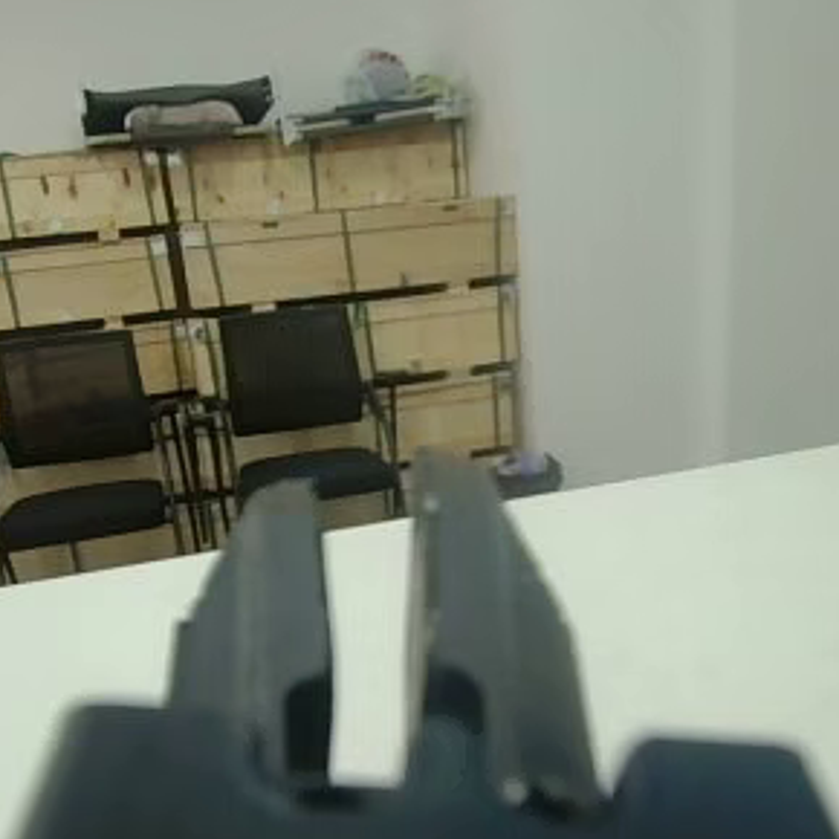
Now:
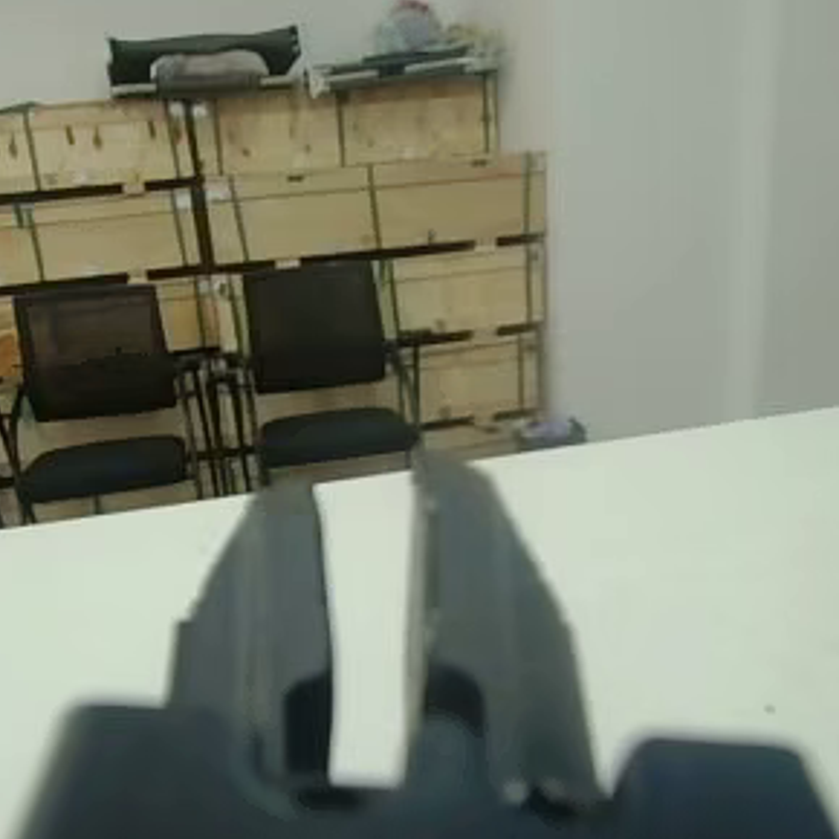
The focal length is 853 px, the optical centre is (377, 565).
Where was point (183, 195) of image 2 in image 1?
[158, 241]
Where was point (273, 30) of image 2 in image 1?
[245, 81]
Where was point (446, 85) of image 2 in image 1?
[416, 133]
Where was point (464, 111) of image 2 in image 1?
[434, 158]
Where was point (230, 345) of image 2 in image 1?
[207, 389]
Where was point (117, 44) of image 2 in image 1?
[91, 96]
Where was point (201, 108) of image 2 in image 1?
[175, 157]
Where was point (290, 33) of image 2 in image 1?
[263, 83]
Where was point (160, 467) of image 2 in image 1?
[138, 511]
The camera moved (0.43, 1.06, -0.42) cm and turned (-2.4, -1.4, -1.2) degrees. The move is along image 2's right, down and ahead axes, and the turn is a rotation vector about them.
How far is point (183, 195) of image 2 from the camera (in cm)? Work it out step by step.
Same point in image 1: (158, 241)
Lens distortion: small
With the camera's turn undone = (158, 241) rotated by (2.4, 1.4, 1.2) degrees = (184, 197)
Disparity in y = 197 - 195 = 2 px, too small to triangulate
Estimated depth ~ 283.9 cm
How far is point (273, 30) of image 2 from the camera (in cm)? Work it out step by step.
Same point in image 1: (245, 81)
Lens distortion: small
With the camera's turn undone = (245, 81) rotated by (2.4, 1.4, 1.2) degrees = (274, 32)
Disparity in y = 32 - 30 = 2 px, too small to triangulate
Estimated depth ~ 277.8 cm
